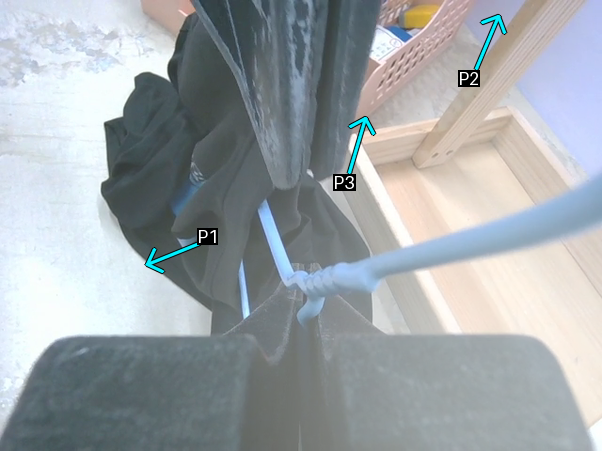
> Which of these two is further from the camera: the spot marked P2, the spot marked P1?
The spot marked P2.
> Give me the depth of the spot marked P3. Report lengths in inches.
18.2 inches.
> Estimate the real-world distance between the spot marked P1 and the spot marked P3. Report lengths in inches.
12.1 inches.
